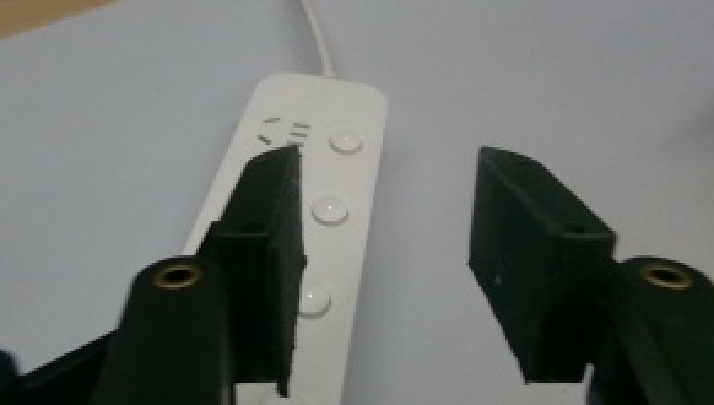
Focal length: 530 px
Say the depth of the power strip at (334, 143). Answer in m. 0.244
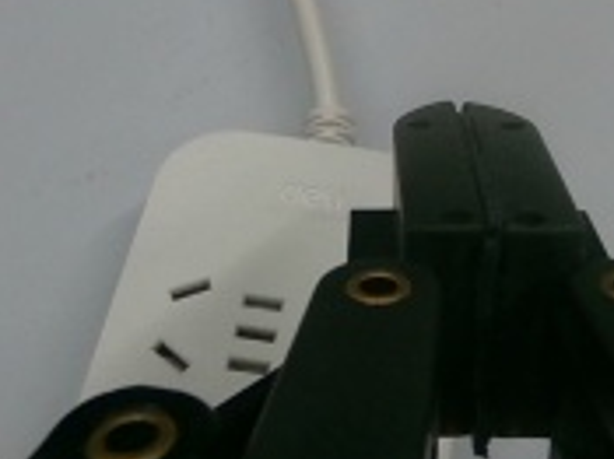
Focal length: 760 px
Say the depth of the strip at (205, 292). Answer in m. 0.153
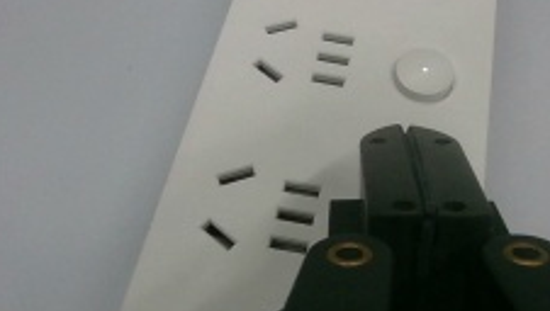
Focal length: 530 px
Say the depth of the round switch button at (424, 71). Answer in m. 0.126
